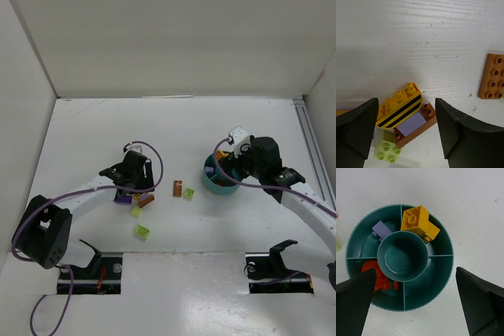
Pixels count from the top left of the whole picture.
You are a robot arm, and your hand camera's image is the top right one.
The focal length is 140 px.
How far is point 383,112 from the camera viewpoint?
157mm

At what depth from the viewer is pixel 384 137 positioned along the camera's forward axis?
0.178 meters

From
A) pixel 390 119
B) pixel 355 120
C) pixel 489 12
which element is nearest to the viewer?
pixel 355 120

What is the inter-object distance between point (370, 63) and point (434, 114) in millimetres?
97

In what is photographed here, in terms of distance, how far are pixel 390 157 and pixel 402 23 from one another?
16.9cm

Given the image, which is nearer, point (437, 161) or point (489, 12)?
point (489, 12)

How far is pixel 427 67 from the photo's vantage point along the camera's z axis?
0.572 ft

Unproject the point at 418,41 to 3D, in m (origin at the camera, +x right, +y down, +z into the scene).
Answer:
(-0.002, -0.049, 0.162)

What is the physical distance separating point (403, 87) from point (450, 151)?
10.0cm

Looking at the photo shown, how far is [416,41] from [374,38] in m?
0.048

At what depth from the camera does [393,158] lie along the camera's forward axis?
0.583ft

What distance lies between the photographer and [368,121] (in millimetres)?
114

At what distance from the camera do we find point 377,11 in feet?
0.466

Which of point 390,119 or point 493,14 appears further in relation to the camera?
point 493,14

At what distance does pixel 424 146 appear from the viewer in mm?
213

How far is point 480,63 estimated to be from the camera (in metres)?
0.190

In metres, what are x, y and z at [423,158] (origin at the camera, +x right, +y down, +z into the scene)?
(0.006, 0.121, 0.220)
